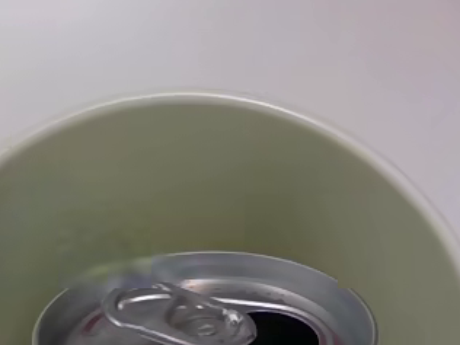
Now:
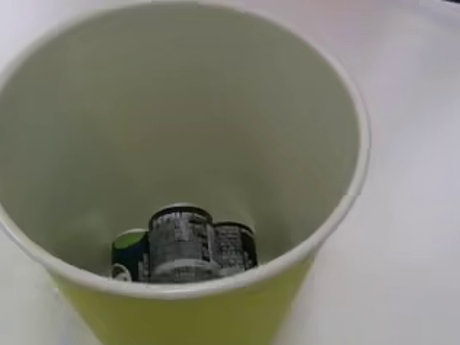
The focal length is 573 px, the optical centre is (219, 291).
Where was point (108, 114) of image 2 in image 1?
[130, 210]
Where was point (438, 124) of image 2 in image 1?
out of view
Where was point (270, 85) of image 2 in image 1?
[369, 254]
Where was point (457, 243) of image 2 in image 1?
out of view
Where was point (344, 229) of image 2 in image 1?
out of view
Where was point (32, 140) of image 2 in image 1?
out of view
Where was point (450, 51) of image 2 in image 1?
out of view
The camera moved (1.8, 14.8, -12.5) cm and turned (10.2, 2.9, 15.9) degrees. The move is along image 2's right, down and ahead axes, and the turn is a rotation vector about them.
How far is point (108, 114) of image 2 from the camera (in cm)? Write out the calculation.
Same point in image 1: (130, 210)
Lens distortion: small
Corrected for the turn = (130, 210) rotated by (-10.2, -2.9, -15.9) degrees = (96, 343)
Disparity in y = 343 - 114 = 229 px
Pixels from centre = 343 - 291 = 52 px
Depth = (focal length * move down - pixels from centre * move ahead) / disparity = (573 * 14.8 - 52 * (-12.5)) / 229 = (8480.4 - (-650)) / 229 = 9130.4 / 229 = 39.9 cm
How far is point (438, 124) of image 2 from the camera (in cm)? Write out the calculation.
Same point in image 1: out of view, so can't triangulate
Estimated depth: about 60.2 cm
